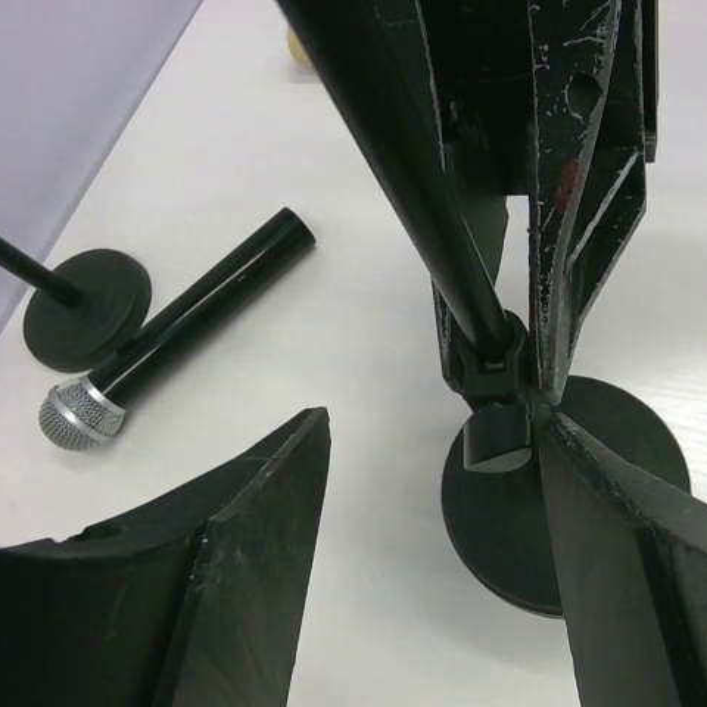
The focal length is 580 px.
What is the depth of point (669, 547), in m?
0.07
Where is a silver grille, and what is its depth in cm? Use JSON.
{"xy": [77, 416], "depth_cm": 37.9}
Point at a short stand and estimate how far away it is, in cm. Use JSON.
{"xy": [71, 339], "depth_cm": 44.7}
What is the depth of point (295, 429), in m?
0.13
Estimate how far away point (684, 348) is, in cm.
35.2
